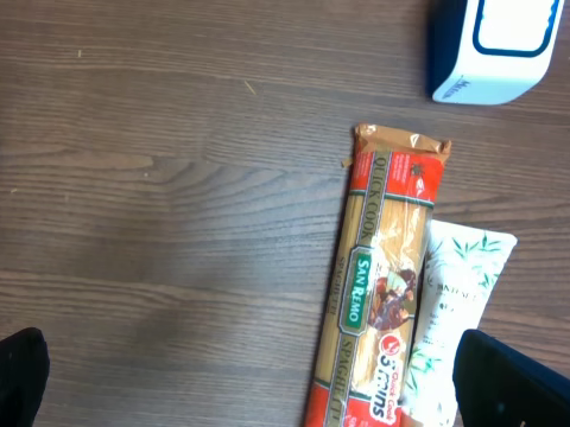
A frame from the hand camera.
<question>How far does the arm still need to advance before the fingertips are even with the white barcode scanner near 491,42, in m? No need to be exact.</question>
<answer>0.31 meters</answer>
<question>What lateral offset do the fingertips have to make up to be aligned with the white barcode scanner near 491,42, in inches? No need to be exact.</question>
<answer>right: 9 inches</answer>
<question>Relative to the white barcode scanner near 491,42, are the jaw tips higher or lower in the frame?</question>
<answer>lower</answer>
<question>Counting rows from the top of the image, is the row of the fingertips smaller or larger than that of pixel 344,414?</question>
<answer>smaller</answer>
